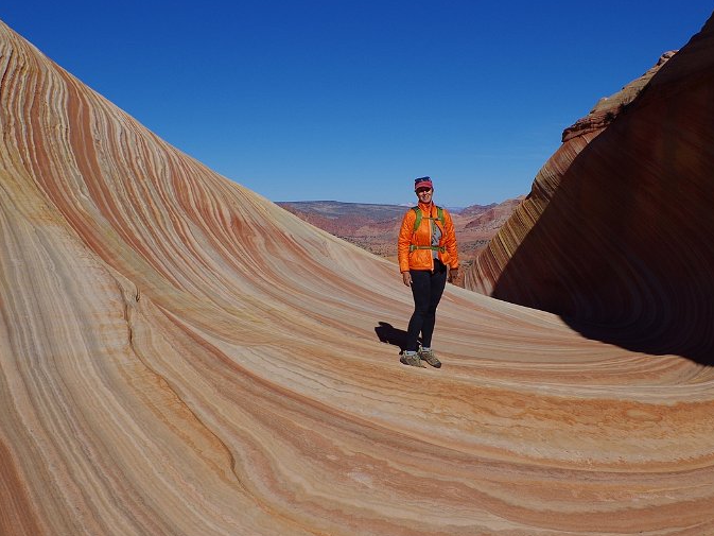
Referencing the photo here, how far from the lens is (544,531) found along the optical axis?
92.2 inches

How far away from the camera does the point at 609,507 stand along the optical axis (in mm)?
2513

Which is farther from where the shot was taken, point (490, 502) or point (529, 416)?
point (529, 416)

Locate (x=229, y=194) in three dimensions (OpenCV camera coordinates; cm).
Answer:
(-161, -94, 734)

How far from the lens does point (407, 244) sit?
3.96m

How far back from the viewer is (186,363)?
332 centimetres

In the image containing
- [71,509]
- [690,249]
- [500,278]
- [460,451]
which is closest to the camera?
[71,509]

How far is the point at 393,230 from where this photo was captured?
73.6 m

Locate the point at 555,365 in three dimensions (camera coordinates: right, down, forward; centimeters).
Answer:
(156, 77, 438)

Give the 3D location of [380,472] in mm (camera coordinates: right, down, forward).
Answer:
(112, 948, 2637)

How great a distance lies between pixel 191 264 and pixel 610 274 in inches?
253

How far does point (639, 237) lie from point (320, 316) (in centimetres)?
552

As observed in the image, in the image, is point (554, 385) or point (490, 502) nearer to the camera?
point (490, 502)

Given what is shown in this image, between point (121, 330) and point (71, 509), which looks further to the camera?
point (121, 330)

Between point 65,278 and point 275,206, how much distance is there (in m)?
4.63

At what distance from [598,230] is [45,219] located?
8.03m

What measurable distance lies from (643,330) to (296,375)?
15.6 ft

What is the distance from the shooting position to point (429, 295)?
3940 mm

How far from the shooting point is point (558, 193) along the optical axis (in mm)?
10963

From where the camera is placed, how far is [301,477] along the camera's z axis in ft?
8.37

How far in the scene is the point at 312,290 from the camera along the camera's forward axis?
590cm

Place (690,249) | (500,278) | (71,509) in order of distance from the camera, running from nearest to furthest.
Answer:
(71,509) → (690,249) → (500,278)

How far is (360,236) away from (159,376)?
6609cm
